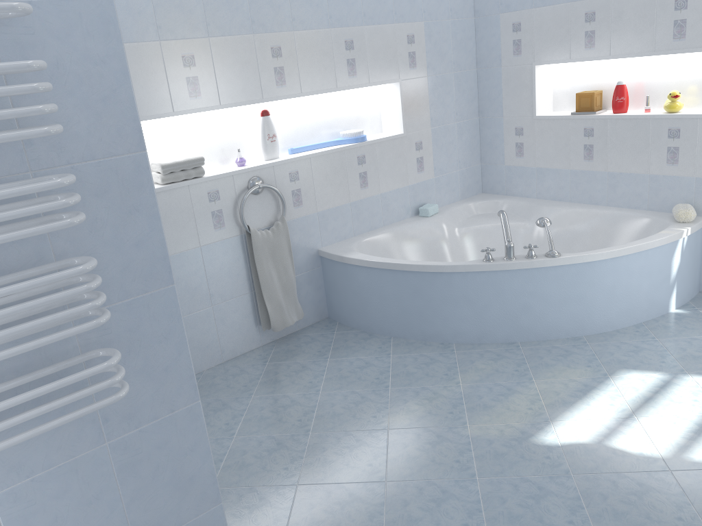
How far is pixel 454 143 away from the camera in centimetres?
423

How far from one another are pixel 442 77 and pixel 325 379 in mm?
2208

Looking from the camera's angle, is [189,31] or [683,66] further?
[683,66]

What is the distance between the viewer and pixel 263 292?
131 inches

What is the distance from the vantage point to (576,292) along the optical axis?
3078 millimetres

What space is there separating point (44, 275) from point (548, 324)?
2.49 metres

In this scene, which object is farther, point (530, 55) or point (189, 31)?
point (530, 55)

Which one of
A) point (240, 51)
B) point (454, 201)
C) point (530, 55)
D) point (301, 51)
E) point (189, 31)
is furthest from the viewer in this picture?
point (454, 201)

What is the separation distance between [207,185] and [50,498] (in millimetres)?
1920

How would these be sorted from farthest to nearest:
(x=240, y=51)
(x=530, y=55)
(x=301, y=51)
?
(x=530, y=55) → (x=301, y=51) → (x=240, y=51)

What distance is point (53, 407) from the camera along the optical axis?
1245 millimetres

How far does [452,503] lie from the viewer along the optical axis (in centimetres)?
210

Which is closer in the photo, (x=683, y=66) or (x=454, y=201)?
(x=683, y=66)

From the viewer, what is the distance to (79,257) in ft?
4.28

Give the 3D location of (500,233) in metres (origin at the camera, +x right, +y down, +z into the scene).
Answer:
(0.98, -0.19, 4.01)

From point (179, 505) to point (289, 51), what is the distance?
7.94 ft

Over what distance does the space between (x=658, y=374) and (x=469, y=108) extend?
228cm

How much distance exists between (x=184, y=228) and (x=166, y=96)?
25.1 inches

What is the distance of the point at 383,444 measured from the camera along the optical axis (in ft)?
8.06

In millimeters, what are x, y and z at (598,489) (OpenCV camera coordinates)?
(849, 776, 2082)

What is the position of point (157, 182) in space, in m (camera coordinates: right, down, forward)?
(-0.96, -0.40, 3.00)

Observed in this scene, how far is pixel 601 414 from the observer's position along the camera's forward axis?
8.16 feet

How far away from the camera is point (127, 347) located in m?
1.47
